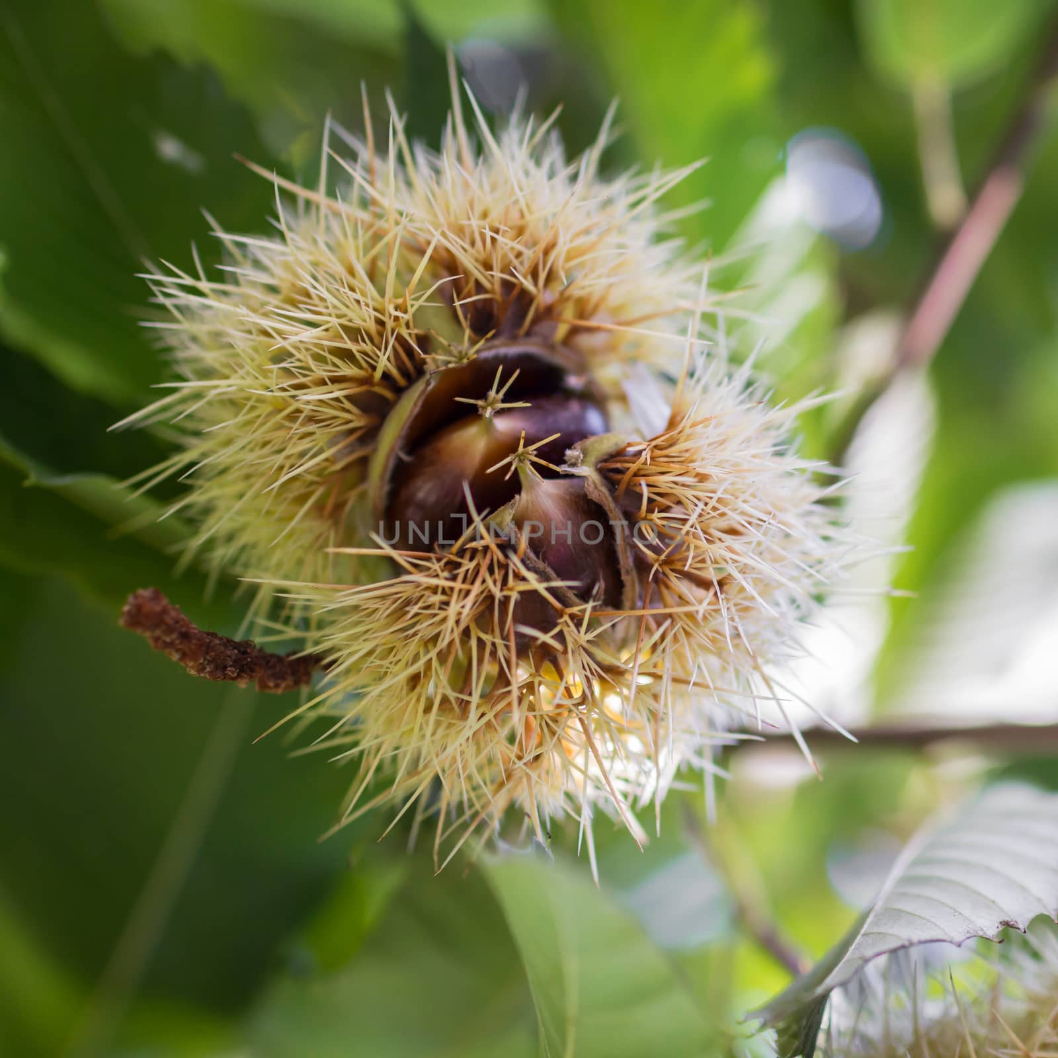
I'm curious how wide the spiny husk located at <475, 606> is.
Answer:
3.4 inches
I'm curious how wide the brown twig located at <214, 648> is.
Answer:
0.2 inches
